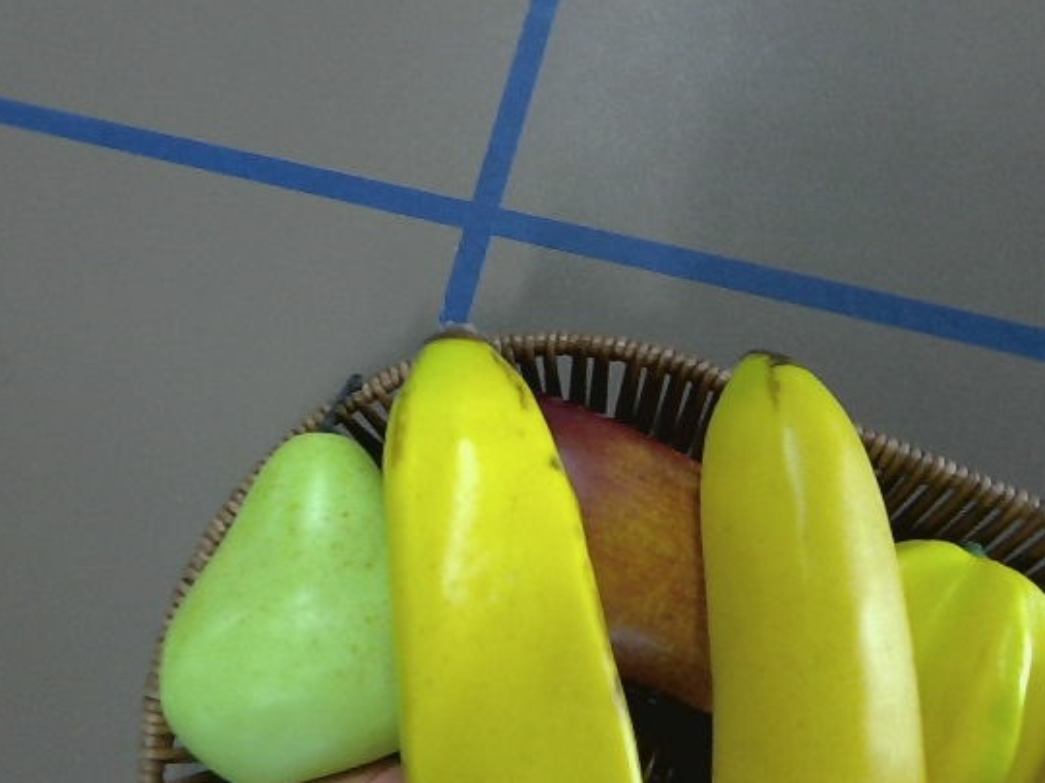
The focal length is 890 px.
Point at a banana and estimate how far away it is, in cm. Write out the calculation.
Pixel: (517, 739)
Edges: (394, 622), (594, 587)
Apparent span = √((594 − 394)² + (622 − 587)²) = 203 px
Real span ≈ 3.4 cm
Distance from the camera = focal length × real span ÷ apparent span = 890 × 3.4 ÷ 203 = 14.9 cm
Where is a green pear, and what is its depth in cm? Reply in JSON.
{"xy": [302, 550], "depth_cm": 22.1}
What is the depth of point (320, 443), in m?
0.237
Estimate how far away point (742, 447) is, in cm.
20.3
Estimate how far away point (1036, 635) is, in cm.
19.7
